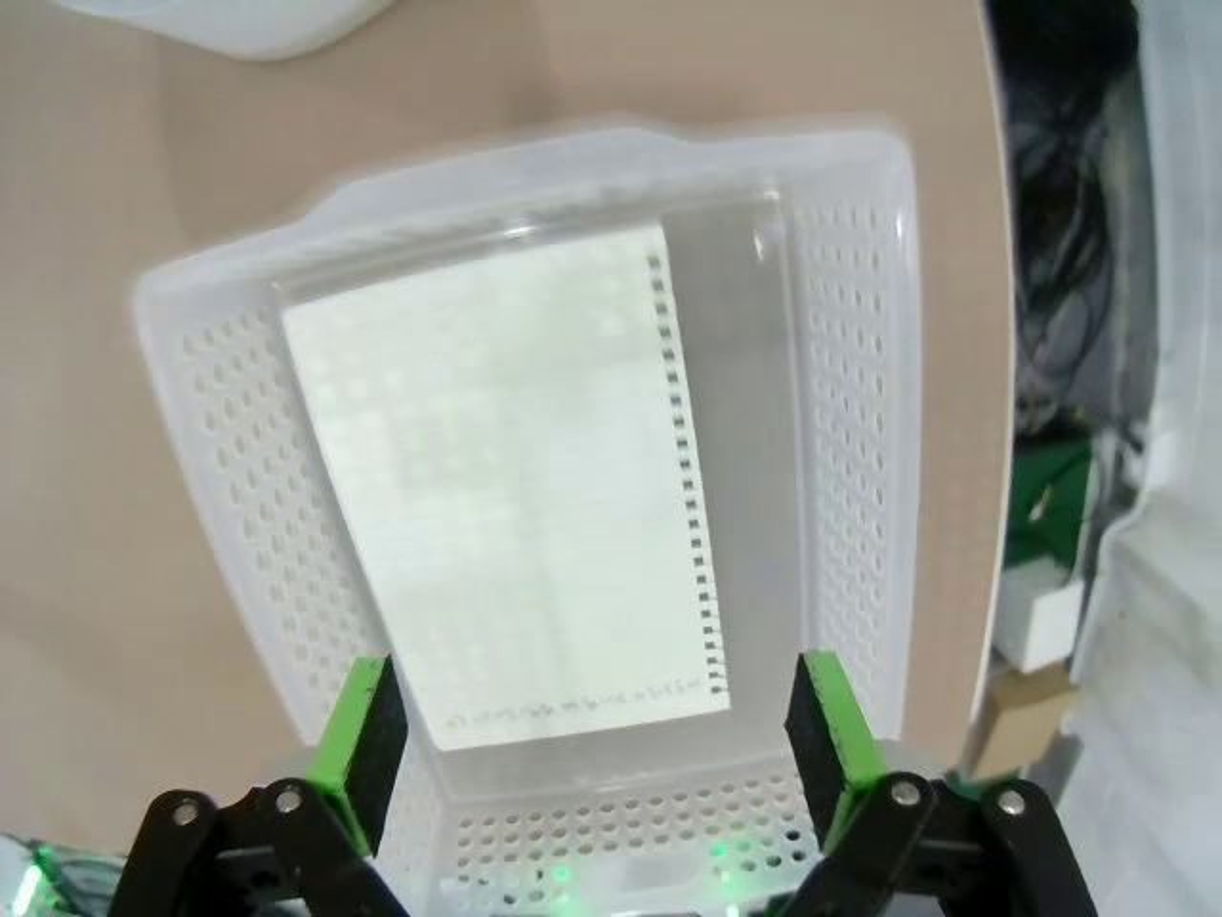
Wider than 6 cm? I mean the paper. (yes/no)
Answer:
yes
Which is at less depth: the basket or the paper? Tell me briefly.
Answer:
The basket is closer.
